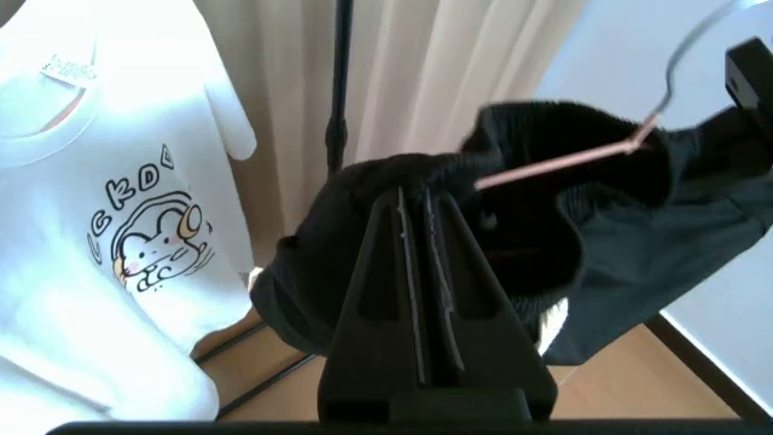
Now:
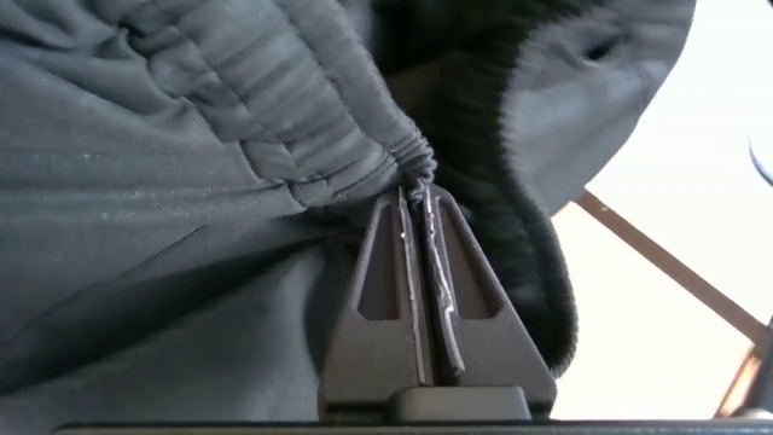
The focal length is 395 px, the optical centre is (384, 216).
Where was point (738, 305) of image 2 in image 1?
out of view
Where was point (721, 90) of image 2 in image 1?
out of view
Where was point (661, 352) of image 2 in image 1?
out of view
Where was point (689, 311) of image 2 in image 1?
out of view
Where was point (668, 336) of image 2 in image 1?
out of view
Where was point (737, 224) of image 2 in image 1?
out of view
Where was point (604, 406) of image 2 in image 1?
out of view
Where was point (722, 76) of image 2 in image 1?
out of view
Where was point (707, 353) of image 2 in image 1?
out of view
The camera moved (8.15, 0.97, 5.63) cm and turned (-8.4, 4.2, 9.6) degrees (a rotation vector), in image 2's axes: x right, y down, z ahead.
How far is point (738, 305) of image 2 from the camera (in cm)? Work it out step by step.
Match in image 1: out of view, so can't triangulate
Depth: about 120.9 cm
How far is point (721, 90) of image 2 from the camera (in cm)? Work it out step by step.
Match in image 1: out of view, so can't triangulate
Depth: about 92.3 cm
